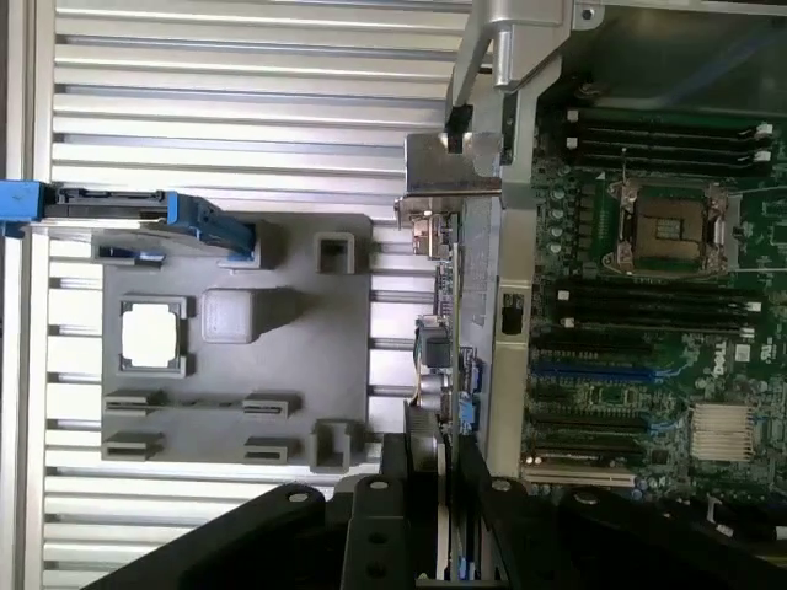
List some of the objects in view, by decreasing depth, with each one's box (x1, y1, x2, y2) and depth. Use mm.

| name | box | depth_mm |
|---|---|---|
| gray plastic tray | [102, 214, 371, 472] | 396 |
| silver heatsink | [691, 403, 754, 462] | 377 |

